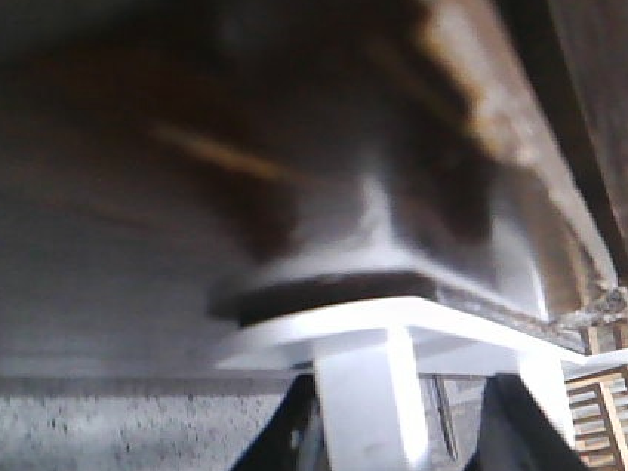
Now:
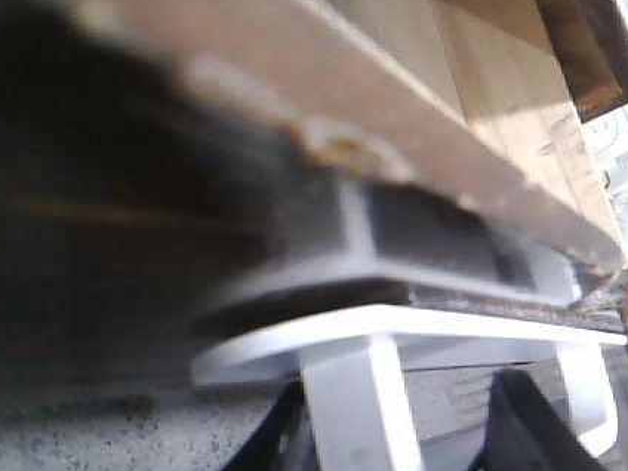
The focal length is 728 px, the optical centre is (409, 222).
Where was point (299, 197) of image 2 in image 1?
moved
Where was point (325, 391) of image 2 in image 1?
moved
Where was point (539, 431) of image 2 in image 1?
on the gripper
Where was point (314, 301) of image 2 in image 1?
moved
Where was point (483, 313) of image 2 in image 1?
moved
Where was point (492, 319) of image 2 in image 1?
moved
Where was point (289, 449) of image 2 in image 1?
on the gripper
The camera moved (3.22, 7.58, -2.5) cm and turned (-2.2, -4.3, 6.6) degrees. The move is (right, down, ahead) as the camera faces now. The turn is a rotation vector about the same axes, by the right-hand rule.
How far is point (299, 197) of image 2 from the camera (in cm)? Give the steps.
Match in image 1: it moved, so can't triangulate
Estimated depth: about 7.1 cm
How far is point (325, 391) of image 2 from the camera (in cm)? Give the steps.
Match in image 1: it moved, so can't triangulate
Estimated depth: about 9.8 cm
